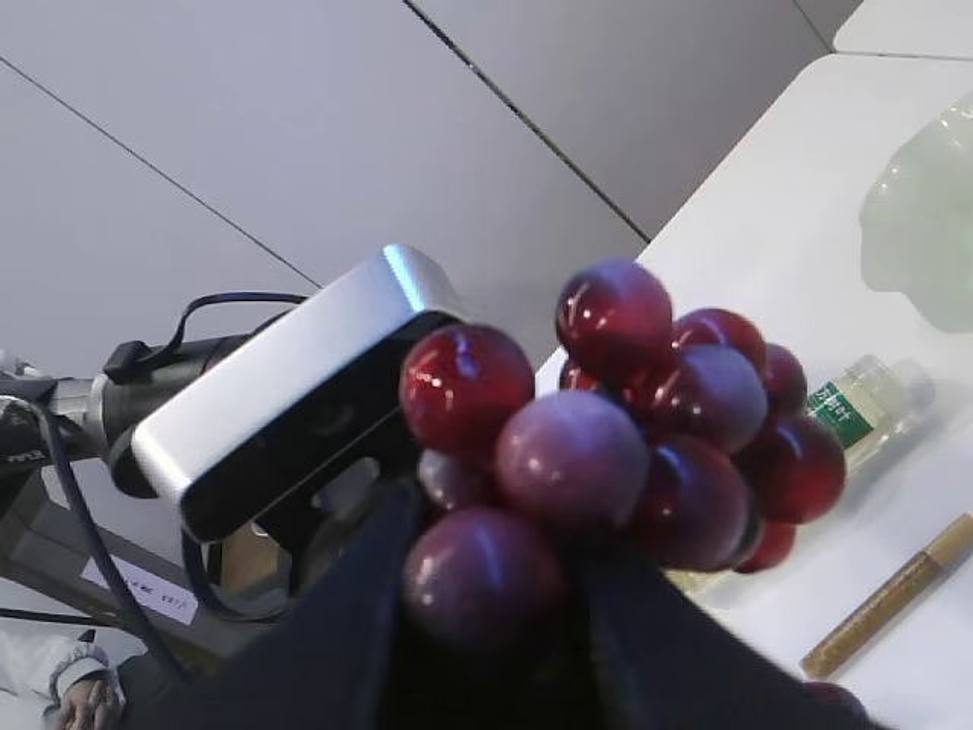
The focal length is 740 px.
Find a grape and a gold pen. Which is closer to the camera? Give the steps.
Grape: pixel (572, 455), depth ≈ 8.9 cm
Gold pen: pixel (947, 551), depth ≈ 42.1 cm
Compare the depths: 8.9 < 42.1
Closer: grape
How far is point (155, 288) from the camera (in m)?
1.185
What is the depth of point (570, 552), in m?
0.092
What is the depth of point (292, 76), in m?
1.086
